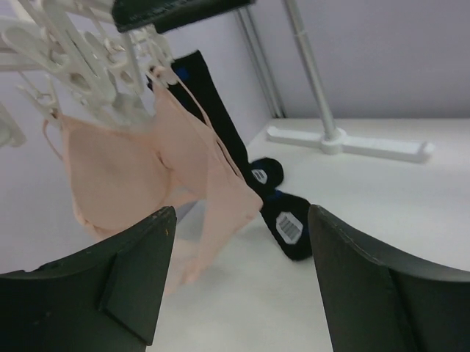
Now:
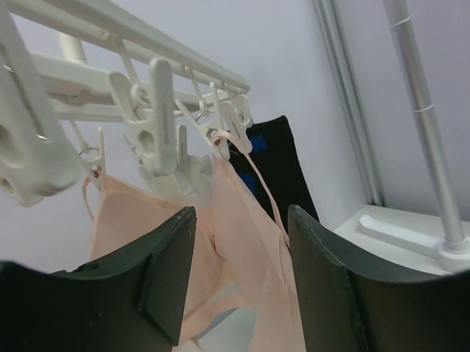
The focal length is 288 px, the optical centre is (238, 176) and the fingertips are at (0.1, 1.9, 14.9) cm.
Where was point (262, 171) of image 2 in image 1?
[193, 93]
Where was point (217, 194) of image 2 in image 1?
[161, 117]
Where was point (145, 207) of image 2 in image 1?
[103, 137]
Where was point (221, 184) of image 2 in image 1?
[164, 108]
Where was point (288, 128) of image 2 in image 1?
[202, 60]
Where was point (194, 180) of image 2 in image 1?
[130, 114]
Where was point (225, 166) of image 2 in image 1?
[166, 93]
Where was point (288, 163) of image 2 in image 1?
[207, 89]
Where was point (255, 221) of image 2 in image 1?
[195, 129]
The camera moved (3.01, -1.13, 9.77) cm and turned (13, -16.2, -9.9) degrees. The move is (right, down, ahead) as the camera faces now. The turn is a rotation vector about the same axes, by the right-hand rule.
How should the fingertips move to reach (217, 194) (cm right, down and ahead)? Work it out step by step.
In image 1: (161, 117)
Lens distortion: small
Corrected for the turn = (161, 117) rotated by (-13, 16.2, 9.9) degrees = (250, 179)
Shift in x = 250 − 217 = 33 px
Pixels from centre = 250 − 238 = 12 px
Depth = (focal length × move right − pixels from centre × move ahead) / shift = (288 × 3.01 − 12 × 9.77) / 33 = (866.88 − 117.24) / 33 = 749.64 / 33 = 22.7 cm
Right of the camera = (x − centre x) × depth / focal length = (217 − 238) × 22.7 / 288 = -1.7 cm
Down from the camera = (y − centre y) × depth / focal length = (194 − 176) × 22.7 / 288 = 1.4 cm
From the fingertips = (right, down, depth) − fingertips = (-1.7, 1.4, 22.7) − (0.1, 1.9, 14.9) = (-1.8, -0.5, 7.8) cm
Is that point where the fingertips would close? no
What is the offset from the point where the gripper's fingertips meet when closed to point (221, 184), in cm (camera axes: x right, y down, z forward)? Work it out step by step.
In image 1: (164, 108)
Lens distortion: small
Corrected for the turn = (164, 108) rotated by (-13, 16.2, 9.9) degrees = (254, 171)
Shift in x = 254 − 221 = 33 px
Pixels from centre = 254 − 238 = 16 px
Depth = (focal length × move right − pixels from centre × move ahead) / shift = (288 × 3.01 − 16 × 9.77) / 33 = (866.88 − 156.32) / 33 = 710.56 / 33 = 21.5 cm
Right of the camera = (x − centre x) × depth / focal length = (221 − 238) × 21.5 / 288 = -1.3 cm
Down from the camera = (y − centre y) × depth / focal length = (184 − 176) × 21.5 / 288 = 0.6 cm
From the fingertips = (right, down, depth) − fingertips = (-1.3, 0.6, 21.5) − (0.1, 1.9, 14.9) = (-1.4, -1.3, 6.6) cm
Is that point where the fingertips would close? no
